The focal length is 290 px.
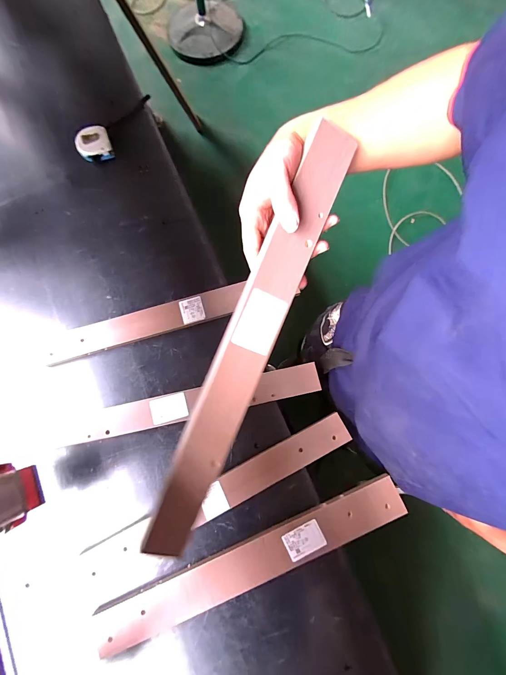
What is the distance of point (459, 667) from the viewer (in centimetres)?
109.0

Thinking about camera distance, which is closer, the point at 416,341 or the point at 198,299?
the point at 416,341

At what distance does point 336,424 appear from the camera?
489 mm

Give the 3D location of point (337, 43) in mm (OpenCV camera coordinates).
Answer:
(534, -1854, 1855)

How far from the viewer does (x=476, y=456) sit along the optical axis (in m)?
0.226

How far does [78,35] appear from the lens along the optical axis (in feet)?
2.158

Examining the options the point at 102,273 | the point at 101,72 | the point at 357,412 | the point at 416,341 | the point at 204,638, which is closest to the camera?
the point at 416,341

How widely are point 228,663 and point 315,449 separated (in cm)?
34.3

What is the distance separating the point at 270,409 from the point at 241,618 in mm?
321

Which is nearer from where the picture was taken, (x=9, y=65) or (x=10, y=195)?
(x=10, y=195)

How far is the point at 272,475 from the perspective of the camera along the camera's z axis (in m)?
0.473

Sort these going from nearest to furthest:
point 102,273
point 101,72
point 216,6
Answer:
point 102,273, point 101,72, point 216,6

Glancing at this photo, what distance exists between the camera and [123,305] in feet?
1.841

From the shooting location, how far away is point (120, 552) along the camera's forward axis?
46.8 centimetres

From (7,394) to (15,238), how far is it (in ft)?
1.014

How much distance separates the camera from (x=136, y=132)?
2.106 ft

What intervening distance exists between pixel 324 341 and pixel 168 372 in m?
0.288

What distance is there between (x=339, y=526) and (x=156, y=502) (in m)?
0.295

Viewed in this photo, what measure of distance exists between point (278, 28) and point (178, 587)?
286.9 centimetres

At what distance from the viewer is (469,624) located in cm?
113.0

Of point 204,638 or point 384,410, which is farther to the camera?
point 204,638

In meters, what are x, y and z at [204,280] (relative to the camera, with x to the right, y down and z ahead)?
(-0.091, -0.107, 0.553)

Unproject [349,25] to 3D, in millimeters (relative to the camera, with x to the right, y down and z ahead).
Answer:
(609, -1966, 1856)
